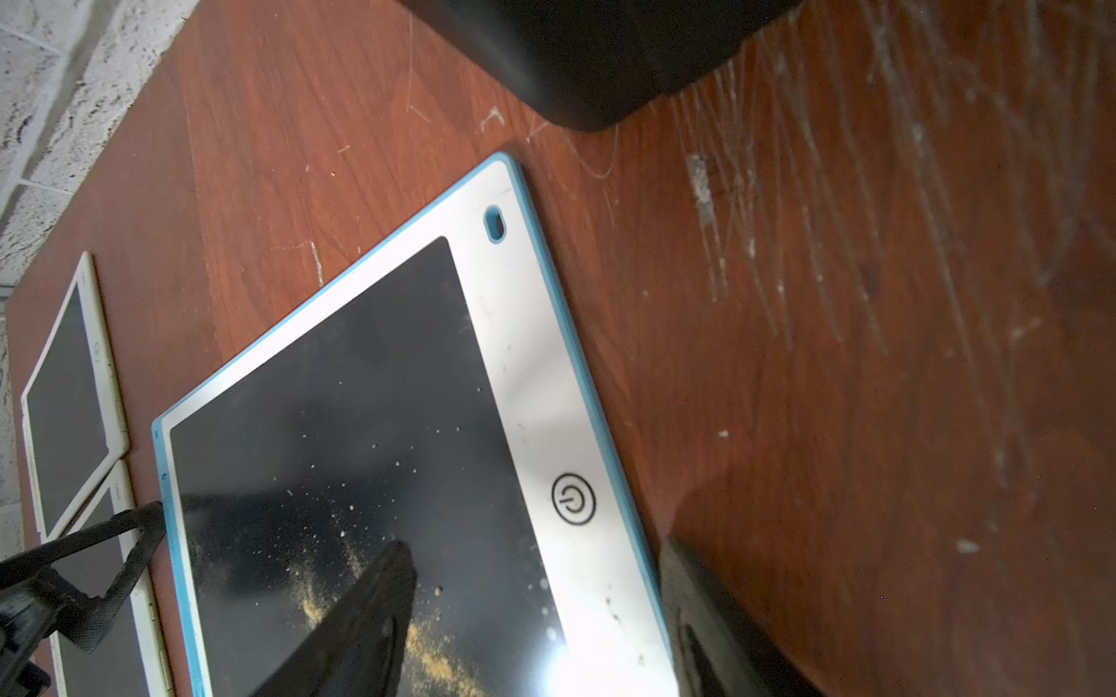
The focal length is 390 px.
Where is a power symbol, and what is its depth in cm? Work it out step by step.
Pixel: (573, 498)
Opposite edges: (554, 507), (593, 490)
Apparent span = √((593 − 554)² + (507 − 490)²) = 43 px
Actual span ≈ 1.2 cm
Depth = focal length × actual span / apparent span = 390 × 1.2 / 43 = 10.9 cm
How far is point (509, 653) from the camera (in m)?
0.12
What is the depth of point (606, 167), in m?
0.10
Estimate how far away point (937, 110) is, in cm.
6.9
